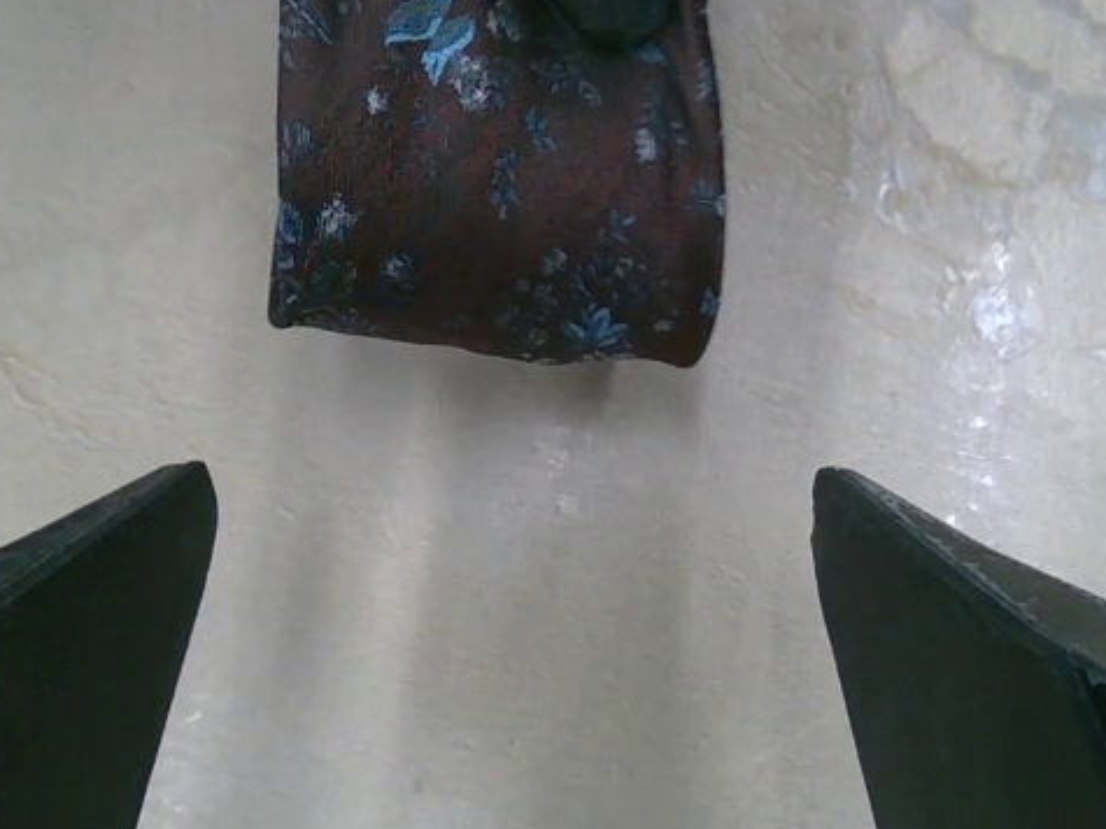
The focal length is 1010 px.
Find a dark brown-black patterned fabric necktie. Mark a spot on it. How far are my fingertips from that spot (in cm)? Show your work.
Where the fingertips would meet: pixel (508, 494), depth ≈ 14.8 cm
Dark brown-black patterned fabric necktie: pixel (499, 154), depth ≈ 13.3 cm
Forward = object depth − fingertip depth = 13.3 − 14.8 = -1.5 cm
Right of the fingertips ≈ 0.0 cm
Down from the fingertips ≈ -4.7 cm
Straight-line distance = √(forward² + right² + down²) = √((-1.5)² + 0.0² + (-4.7)²) = 4.9 cm
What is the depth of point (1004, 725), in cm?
8.6
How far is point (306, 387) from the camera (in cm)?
21.5
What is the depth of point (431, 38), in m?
0.13
